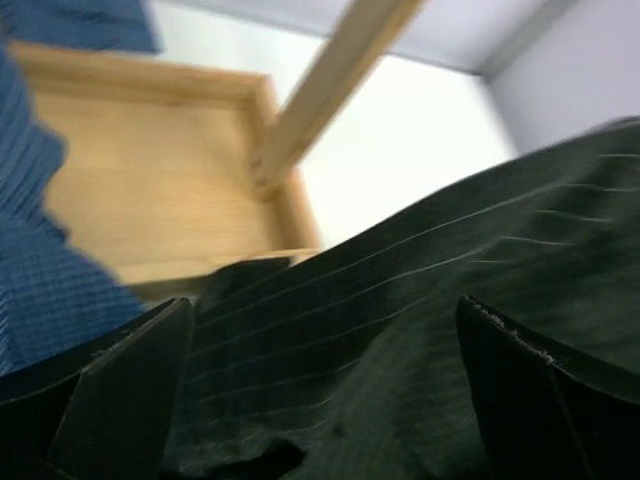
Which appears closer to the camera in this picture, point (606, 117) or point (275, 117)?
point (275, 117)

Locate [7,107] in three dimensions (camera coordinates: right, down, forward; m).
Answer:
(-0.254, -0.108, 0.364)

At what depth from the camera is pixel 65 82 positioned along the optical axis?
43.3 cm

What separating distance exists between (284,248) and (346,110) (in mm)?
274

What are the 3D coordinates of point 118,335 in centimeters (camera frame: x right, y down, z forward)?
(-4.9, 2.3, 10.8)

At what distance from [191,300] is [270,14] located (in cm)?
47.5

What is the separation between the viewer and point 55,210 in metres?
0.39

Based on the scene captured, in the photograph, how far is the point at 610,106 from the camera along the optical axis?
73.3 cm

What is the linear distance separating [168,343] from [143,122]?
41.0 centimetres

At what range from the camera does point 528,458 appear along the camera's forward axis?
0.10 m

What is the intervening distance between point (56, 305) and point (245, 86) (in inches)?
12.32

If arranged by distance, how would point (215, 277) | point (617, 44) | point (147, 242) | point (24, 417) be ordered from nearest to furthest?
point (24, 417)
point (215, 277)
point (147, 242)
point (617, 44)

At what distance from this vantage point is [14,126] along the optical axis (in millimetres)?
361

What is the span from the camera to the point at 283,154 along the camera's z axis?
44.1 centimetres

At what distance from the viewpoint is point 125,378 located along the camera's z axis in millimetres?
100

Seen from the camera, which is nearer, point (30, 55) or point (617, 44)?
point (30, 55)

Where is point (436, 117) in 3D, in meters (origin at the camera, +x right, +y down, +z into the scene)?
(0.195, -0.205, 0.762)

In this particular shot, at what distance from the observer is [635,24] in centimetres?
69.9

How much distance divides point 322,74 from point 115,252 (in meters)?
0.24

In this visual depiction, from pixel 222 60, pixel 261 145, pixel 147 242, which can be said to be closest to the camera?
pixel 147 242

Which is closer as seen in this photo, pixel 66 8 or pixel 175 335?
pixel 175 335

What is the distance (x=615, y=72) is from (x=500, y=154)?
208mm

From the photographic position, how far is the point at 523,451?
9.7 cm
